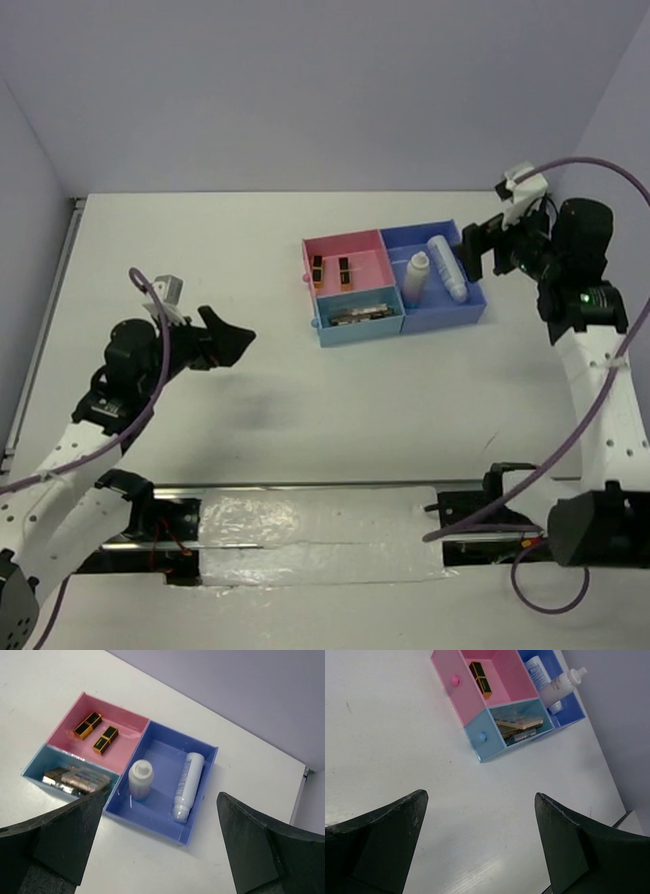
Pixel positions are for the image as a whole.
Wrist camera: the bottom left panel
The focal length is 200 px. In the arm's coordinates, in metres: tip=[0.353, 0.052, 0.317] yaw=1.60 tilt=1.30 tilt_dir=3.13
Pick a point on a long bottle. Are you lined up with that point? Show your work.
Long bottle: at (186, 783)
Going straight down, the gripper lands at: (141, 837)
Gap right in the image ≈ 0.088 m
Gap up in the image ≈ 0.108 m
Image right, in the arm's axes = (cos(yaw), sin(yaw)) = (cos(1.60), sin(1.60)) = (-0.029, 1.000)
Image up, in the arm's axes = (-sin(yaw), cos(yaw)) = (-1.000, -0.029)
Move = gap right * image right + gap up * image up = 0.088 * (-0.029, 1.000) + 0.108 * (-1.000, -0.029) = (-0.111, 0.085) m
Goal = tip + move = (0.353, 0.052) + (-0.111, 0.085) = (0.242, 0.137) m
Distance to move = sqrt((-0.111)^2 + 0.085^2) = 0.140 m
Lined up (within 0.02 m)? 0.140 >= 0.02, so no
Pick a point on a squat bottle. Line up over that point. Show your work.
Squat bottle: at (140, 779)
Going straight down, the gripper lands at: (141, 837)
Gap right in the image ≈ -0.014 m
Gap up in the image ≈ 0.075 m
Image right, in the arm's axes = (cos(yaw), sin(yaw)) = (cos(1.60), sin(1.60)) = (-0.029, 1.000)
Image up, in the arm's axes = (-sin(yaw), cos(yaw)) = (-1.000, -0.029)
Move = gap right * image right + gap up * image up = -0.014 * (-0.029, 1.000) + 0.075 * (-1.000, -0.029) = (-0.075, -0.016) m
Goal = tip + move = (0.353, 0.052) + (-0.075, -0.016) = (0.278, 0.036) m
Distance to move = sqrt((-0.075)^2 + (-0.016)^2) = 0.077 m
Lined up already (within 0.02 m)? 0.077 >= 0.02, so no
